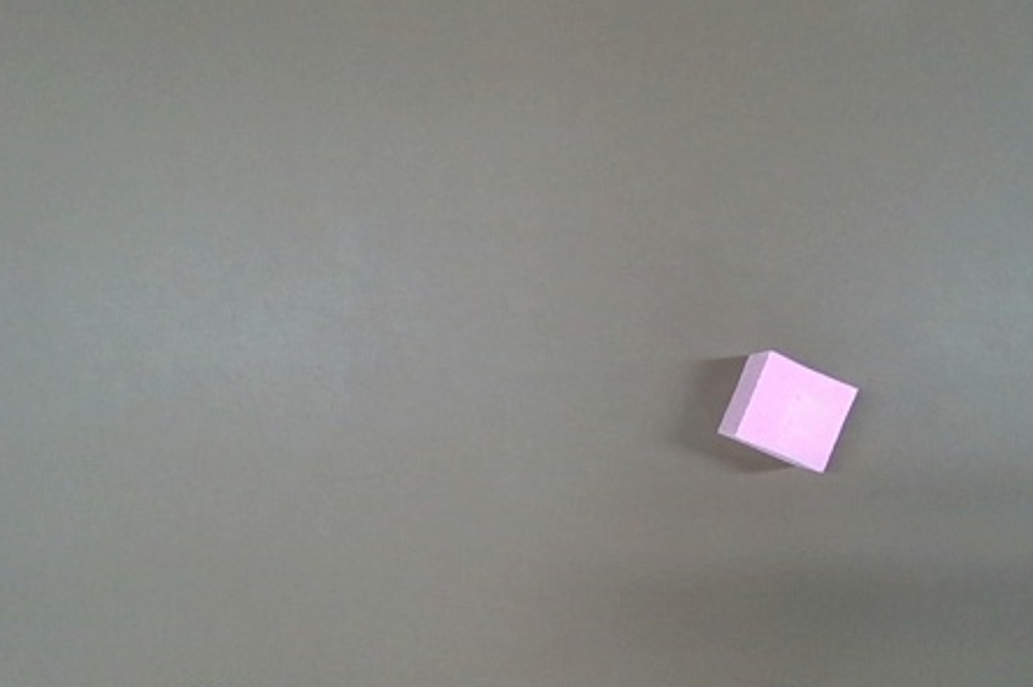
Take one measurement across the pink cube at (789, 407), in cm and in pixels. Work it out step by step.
Real size ≈ 6.0 cm
Edge pixels: (770, 453), (806, 367)
Size in the image = √((806 − 770)² + (453 − 367)²) = 93 px
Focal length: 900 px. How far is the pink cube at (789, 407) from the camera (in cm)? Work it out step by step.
Distance from the camera = focal length × real size ÷ size in the image = 900 × 6.0 ÷ 93 = 58.1 cm
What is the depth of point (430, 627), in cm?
64.6
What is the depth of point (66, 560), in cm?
64.3
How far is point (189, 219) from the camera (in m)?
0.639
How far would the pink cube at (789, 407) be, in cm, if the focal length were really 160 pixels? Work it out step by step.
Distance from the camera = focal length × real size ÷ size in the image = 160 × 6.0 ÷ 93 = 10.3 cm
